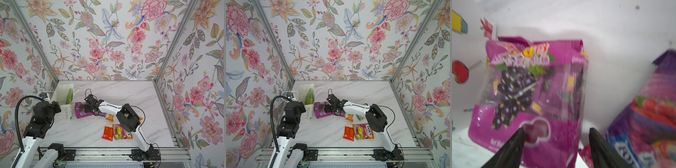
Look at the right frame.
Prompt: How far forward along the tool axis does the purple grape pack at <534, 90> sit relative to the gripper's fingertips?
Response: roughly 1.1 inches

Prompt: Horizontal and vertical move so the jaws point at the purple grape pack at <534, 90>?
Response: left 0.9 inches; up 1.2 inches

